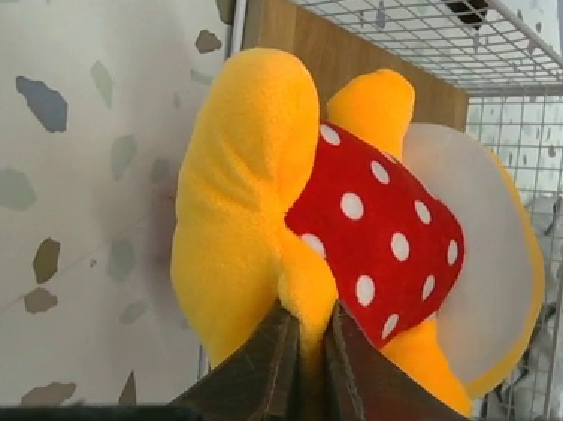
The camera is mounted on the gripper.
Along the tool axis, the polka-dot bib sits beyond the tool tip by 0.02 meters.
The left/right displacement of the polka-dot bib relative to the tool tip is 0.02 meters right.
